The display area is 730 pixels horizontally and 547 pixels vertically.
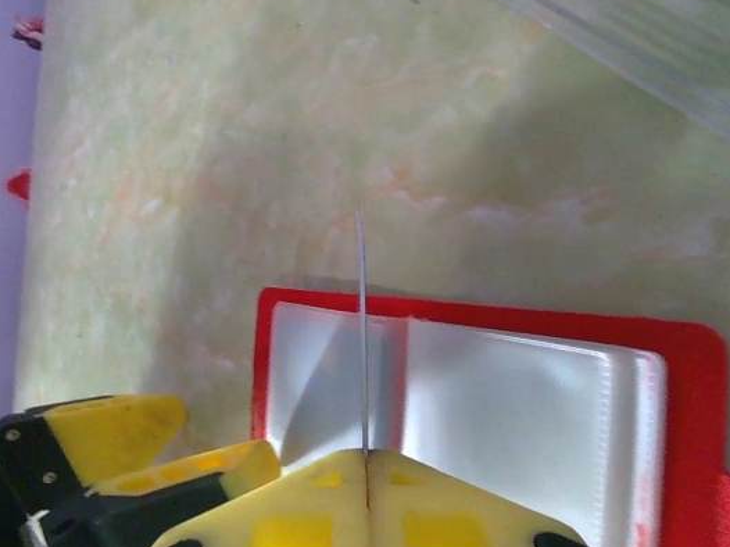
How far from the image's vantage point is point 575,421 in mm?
130

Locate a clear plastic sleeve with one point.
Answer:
(659, 31)

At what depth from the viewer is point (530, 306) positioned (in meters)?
0.15

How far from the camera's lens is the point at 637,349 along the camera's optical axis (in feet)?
0.41

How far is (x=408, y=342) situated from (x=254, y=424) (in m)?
0.10

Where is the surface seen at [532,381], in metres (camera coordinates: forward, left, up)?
(0.139, -0.043, -0.028)

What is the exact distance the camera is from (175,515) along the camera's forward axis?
15.3 cm

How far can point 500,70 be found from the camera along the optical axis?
15.6 centimetres

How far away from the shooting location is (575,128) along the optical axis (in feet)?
0.46

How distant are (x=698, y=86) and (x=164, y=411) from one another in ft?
0.84

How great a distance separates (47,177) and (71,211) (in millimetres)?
88

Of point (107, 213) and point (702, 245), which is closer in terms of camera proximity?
point (702, 245)

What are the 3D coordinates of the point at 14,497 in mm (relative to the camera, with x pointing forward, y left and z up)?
(205, 135, -86)

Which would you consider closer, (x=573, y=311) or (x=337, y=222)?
(x=573, y=311)

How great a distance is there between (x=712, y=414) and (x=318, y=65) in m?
0.18

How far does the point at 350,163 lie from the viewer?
200 millimetres

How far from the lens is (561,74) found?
143 mm

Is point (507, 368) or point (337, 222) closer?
point (507, 368)
